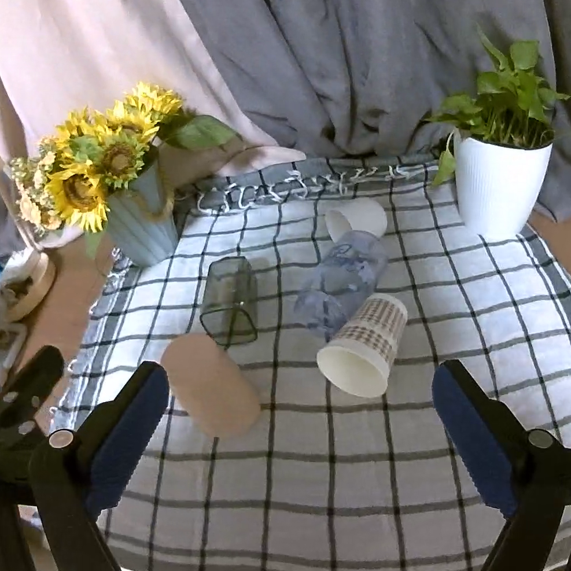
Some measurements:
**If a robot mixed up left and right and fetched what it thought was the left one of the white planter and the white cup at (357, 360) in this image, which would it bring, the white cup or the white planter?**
The white planter.

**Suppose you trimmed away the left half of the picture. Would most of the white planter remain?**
Yes.

